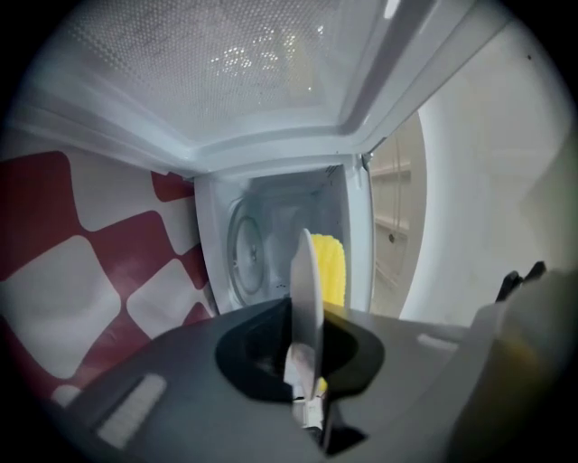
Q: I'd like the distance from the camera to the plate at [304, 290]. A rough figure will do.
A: 92 millimeters.
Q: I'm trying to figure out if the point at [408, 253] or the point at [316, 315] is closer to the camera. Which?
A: The point at [316, 315].
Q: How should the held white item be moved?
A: Slowly, with a steady grip.
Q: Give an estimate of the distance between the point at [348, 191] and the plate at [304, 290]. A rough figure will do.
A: 129 millimeters.
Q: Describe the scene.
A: A gripper holds a thin white item, seen edge-on, in front of an open microwave. Something bright yellow and bumpy is beside it. A red and white checkered surface is on the left, and pale surfaces are on the right.
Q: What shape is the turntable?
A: The turntable is round.
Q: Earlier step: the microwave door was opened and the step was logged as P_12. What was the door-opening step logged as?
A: P_12
